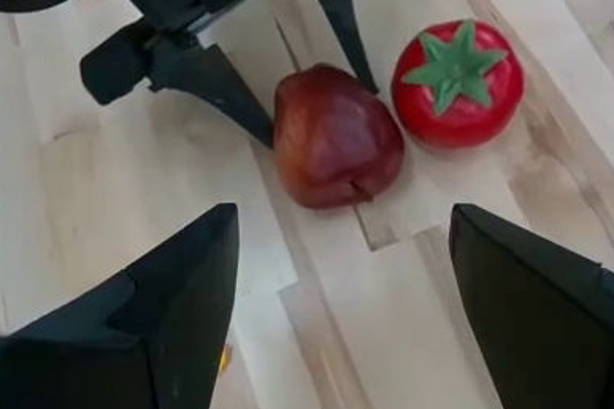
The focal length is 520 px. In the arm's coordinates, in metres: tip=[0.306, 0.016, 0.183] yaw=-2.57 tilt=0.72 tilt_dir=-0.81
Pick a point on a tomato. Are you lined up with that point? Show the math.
Tomato: pixel (457, 78)
Spot straight below the gripper: (383, 292)
Offset right in the picture ≈ 0.042 m
Offset up in the picture ≈ 0.097 m
Picture right, in the arm's axes = (cos(yaw), sin(yaw)) = (cos(-2.57), sin(-2.57)) = (-0.841, -0.541)
Picture up, in the arm's axes = (-sin(yaw), cos(yaw)) = (0.541, -0.841)
Move = offset right × picture right + offset up × picture up = 0.042 × (-0.841, -0.541) + 0.097 × (0.541, -0.841) = (0.017, -0.104) m
Target = tip + move = (0.306, 0.016) + (0.017, -0.104) = (0.323, -0.088) m
Distance to move = √(0.017² + (-0.104)²) = 0.105 m
Lined up (within 0.02 m)? 0.105 ≥ 0.02, so no
